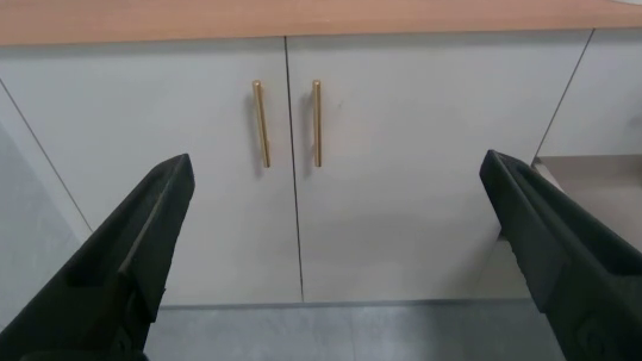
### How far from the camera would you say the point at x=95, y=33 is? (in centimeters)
The point at x=95, y=33 sits about 45.6 cm away.

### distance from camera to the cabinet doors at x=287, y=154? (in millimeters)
Close to 614 mm.

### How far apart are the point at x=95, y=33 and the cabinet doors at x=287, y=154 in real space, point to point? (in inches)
About 11.7 in apart.

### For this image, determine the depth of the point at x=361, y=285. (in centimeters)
Around 89.6 cm.

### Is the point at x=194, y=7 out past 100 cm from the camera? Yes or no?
no

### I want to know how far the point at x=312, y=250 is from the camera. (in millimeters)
The depth is 795 mm.

